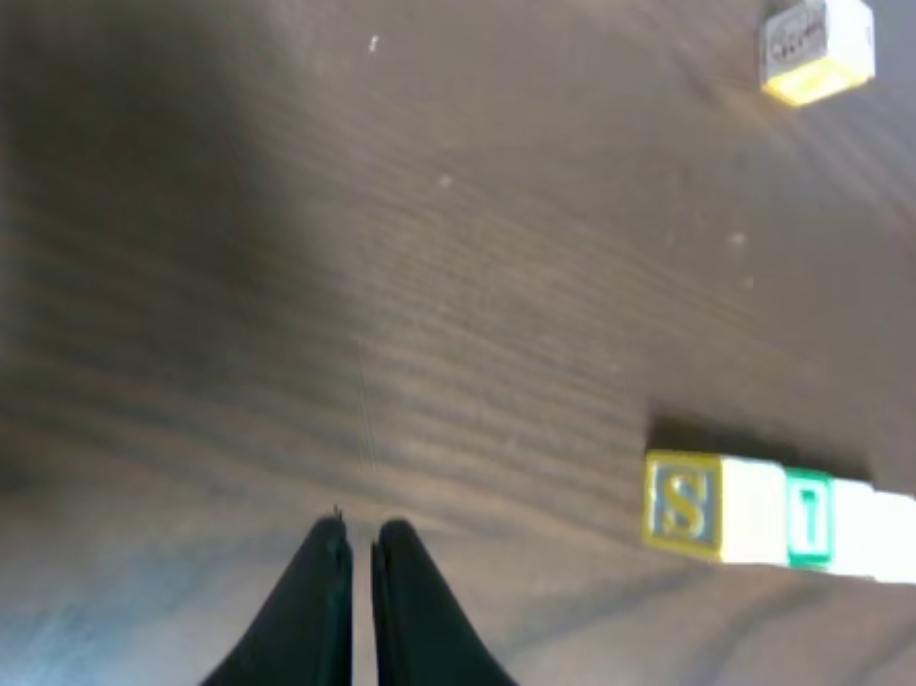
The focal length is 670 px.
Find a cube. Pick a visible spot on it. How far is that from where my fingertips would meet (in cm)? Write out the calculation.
Where the fingertips would meet: pixel (356, 553), depth ≈ 9.5 cm
Cube: pixel (818, 40), depth ≈ 27.1 cm
Forward = object depth - fingertip depth = 27.1 - 9.5 = 17.6 cm
Right of the fingertips ≈ 18.7 cm
Down from the fingertips ≈ -14.7 cm
Straight-line distance = √(forward² + right² + down²) = √(17.6² + 18.7² + (-14.7)²) = 29.6 cm
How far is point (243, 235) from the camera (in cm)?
16.2
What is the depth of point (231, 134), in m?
0.16
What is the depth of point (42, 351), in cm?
13.7
